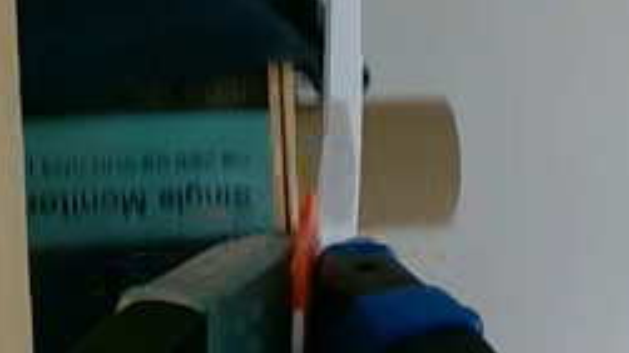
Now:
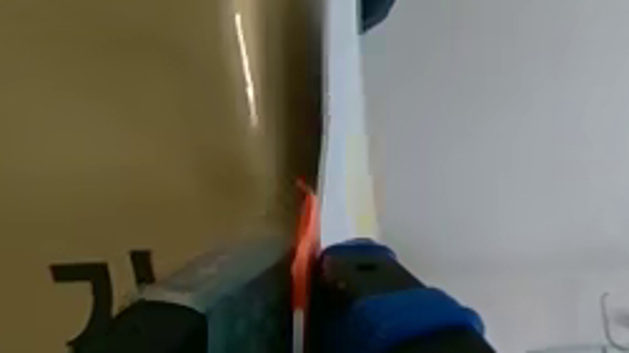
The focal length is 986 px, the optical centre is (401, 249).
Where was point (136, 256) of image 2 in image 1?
out of view
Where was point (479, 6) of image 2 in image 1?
out of view
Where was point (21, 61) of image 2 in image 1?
out of view
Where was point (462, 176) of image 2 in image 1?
out of view
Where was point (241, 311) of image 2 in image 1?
on the gripper
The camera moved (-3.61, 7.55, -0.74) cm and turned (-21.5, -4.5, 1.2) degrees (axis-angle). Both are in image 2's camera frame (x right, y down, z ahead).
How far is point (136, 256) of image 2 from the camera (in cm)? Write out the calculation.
Match in image 1: out of view, so can't triangulate
Depth ≈ 13.5 cm
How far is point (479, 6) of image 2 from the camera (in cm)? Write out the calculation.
Match in image 1: out of view, so can't triangulate
Depth ≈ 149.6 cm
